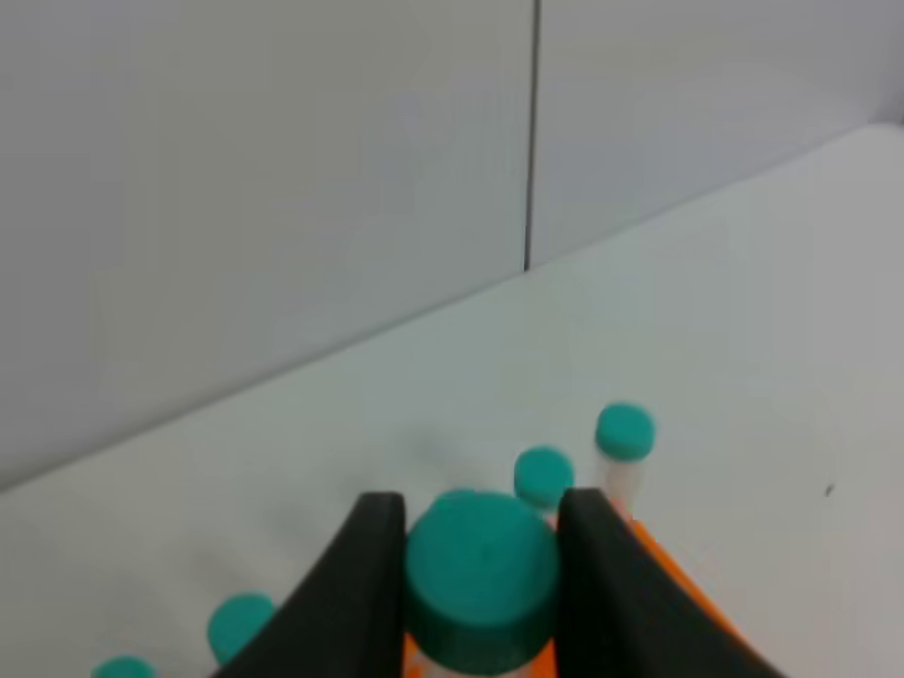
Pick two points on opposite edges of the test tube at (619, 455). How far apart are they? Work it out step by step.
Physical size ~ 1.8 cm
Endpoints: (597, 448), (645, 463)
Size in pixels = sqrt((645 - 597)**2 + (463 - 448)**2) = 50 px
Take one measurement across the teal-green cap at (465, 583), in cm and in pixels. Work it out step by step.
Physical size ~ 1.8 cm
Endpoints: (406, 583), (557, 583)
Size in pixels = 557 - 406 = 151 px
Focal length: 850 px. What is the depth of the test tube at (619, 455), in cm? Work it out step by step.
Distance = focal length * physical size / size in pixels = 850 * 1.8 / 50 = 30.6 cm
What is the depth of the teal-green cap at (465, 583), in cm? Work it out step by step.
Distance = focal length * physical size / size in pixels = 850 * 1.8 / 151 = 10.1 cm
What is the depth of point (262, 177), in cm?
41.3
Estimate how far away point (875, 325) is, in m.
0.55
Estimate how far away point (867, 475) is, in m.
0.45
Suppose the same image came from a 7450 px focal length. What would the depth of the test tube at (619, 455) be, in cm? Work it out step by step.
Distance = focal length * physical size / size in pixels = 7450 * 1.8 / 50 = 268.2 cm
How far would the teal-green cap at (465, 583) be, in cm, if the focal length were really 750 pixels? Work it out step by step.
Distance = focal length * physical size / size in pixels = 750 * 1.8 / 151 = 8.9 cm
